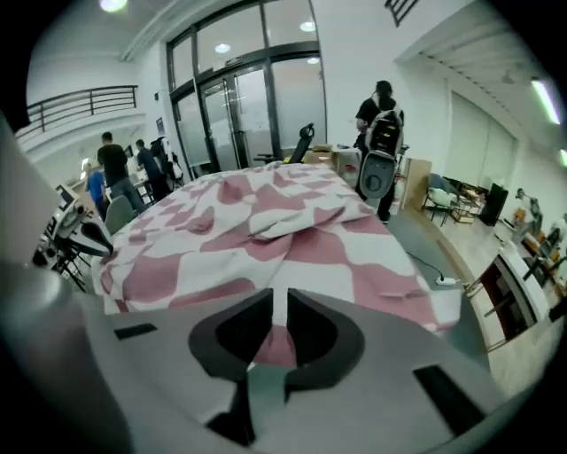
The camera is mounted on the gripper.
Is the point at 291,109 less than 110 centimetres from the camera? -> no
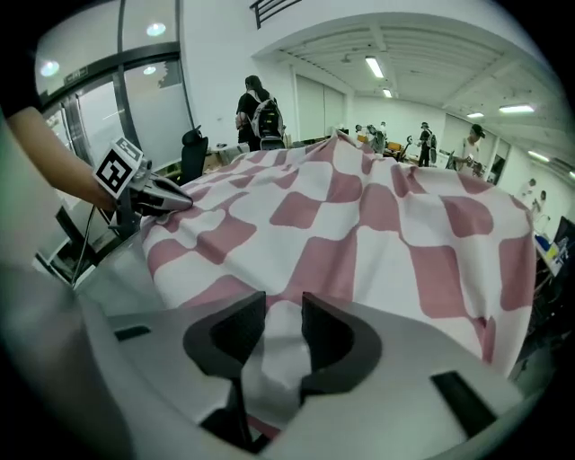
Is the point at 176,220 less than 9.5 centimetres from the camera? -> no
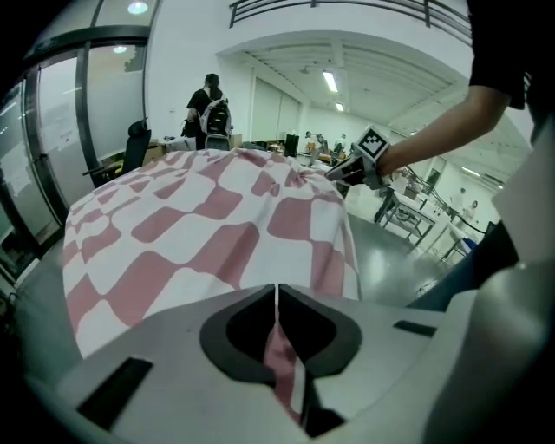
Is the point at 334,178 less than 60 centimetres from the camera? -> yes
